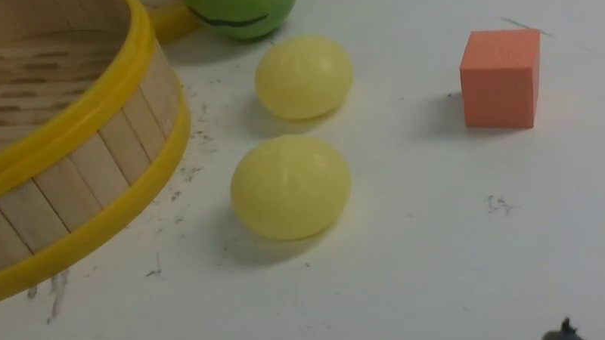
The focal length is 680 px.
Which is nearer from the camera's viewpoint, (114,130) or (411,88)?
(114,130)

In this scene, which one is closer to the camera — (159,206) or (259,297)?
(259,297)

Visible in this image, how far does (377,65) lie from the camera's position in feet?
1.350

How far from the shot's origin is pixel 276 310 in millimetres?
286

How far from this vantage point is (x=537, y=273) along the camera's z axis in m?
0.264

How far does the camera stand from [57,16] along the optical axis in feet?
1.546

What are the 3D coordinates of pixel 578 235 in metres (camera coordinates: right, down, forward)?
(0.114, 0.027, 0.273)

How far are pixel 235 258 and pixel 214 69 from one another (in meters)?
0.178

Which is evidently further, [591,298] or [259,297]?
[259,297]

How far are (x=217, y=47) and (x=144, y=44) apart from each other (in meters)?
0.117

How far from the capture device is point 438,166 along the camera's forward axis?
32.9cm

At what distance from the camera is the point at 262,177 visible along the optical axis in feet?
0.984

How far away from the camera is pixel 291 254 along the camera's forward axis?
12.14 inches

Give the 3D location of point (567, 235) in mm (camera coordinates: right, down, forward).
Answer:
(110, 27, 275)

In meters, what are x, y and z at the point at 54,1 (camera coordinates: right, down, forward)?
(-0.156, -0.106, 0.464)

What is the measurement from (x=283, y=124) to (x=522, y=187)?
0.143 m

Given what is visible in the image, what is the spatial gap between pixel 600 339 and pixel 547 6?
0.808 feet

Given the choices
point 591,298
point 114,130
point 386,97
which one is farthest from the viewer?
point 386,97

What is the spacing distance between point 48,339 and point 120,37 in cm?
20.8

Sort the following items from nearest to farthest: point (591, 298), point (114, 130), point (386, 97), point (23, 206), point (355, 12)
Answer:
point (591, 298)
point (23, 206)
point (114, 130)
point (386, 97)
point (355, 12)

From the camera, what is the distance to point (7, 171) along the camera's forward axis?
306mm

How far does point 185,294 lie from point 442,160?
0.136 m

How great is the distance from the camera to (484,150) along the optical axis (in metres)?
0.329
